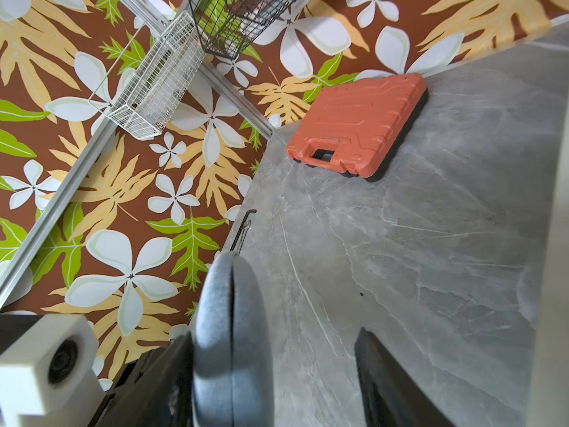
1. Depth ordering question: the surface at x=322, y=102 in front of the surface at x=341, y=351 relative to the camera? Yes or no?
no
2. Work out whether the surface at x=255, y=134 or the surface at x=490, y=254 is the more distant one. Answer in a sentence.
Seen from the camera, of the surface at x=255, y=134 and the surface at x=490, y=254 the further one is the surface at x=255, y=134.
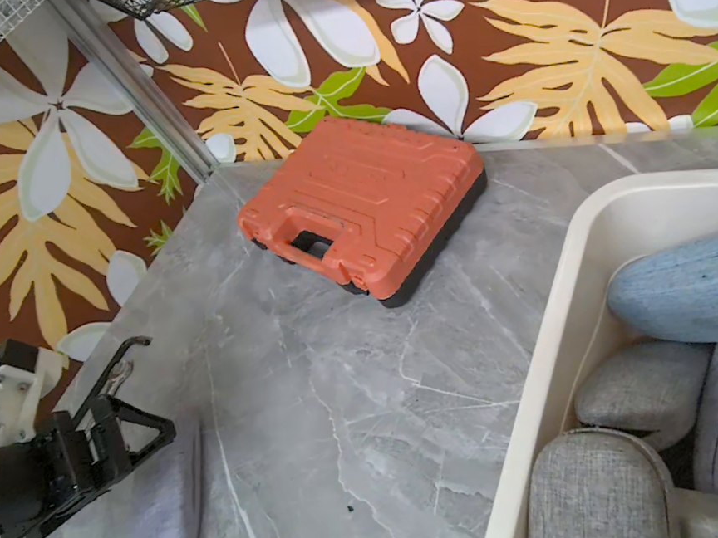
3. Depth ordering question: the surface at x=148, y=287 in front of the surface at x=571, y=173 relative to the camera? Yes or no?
no
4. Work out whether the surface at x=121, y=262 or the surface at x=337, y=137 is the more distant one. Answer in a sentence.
Seen from the camera, of the surface at x=121, y=262 and the surface at x=337, y=137 the further one is the surface at x=121, y=262.
